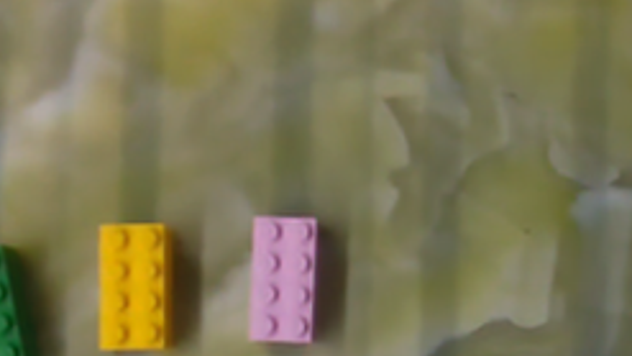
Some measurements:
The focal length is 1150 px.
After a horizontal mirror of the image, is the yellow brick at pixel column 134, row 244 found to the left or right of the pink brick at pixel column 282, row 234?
right
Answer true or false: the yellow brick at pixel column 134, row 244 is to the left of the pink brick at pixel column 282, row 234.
true
